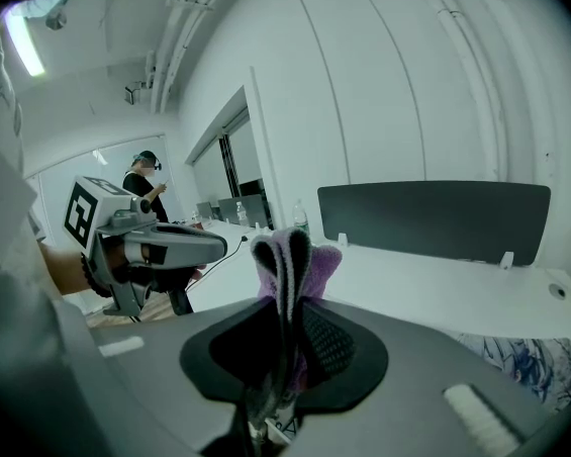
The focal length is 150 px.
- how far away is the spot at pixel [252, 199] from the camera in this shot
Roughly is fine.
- roughly 100 centimeters
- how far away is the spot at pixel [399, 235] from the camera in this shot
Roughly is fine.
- roughly 44 centimeters
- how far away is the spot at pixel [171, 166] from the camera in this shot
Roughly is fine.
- roughly 216 centimeters
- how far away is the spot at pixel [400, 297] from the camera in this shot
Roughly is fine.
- roughly 31 centimeters
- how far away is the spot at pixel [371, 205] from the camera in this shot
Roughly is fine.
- roughly 48 centimeters
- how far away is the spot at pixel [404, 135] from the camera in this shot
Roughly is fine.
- roughly 40 centimeters
